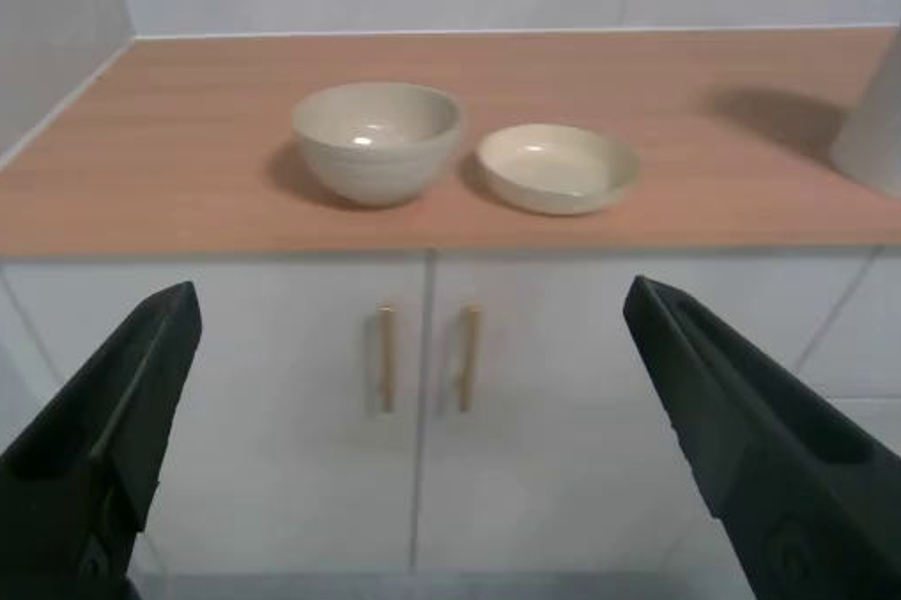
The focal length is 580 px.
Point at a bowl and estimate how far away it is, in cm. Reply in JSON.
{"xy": [377, 130], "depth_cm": 52.7}
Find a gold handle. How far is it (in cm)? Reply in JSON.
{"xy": [471, 308], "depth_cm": 53.1}
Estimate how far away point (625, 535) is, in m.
0.838
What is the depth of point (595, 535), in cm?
83.9
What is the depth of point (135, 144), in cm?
59.5
